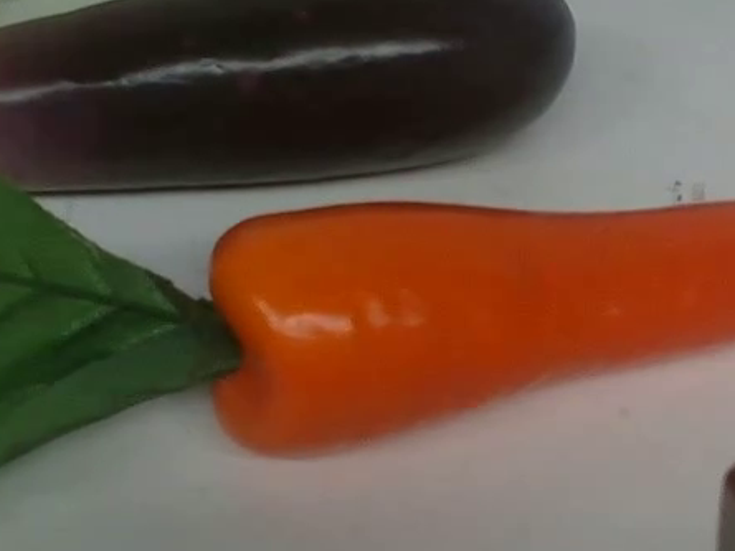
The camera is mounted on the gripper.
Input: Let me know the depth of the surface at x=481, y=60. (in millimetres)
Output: Somewhere near 297 millimetres.
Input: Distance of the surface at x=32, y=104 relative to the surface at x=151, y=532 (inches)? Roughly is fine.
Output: ~3 inches
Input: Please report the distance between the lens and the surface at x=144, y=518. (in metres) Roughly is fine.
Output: It's roughly 0.25 metres from the lens.
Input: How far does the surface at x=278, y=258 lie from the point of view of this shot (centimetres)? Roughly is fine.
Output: Approximately 25 centimetres.
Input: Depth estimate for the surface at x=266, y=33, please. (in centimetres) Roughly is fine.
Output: That's 29 centimetres.
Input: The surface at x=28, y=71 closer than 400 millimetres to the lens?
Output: yes
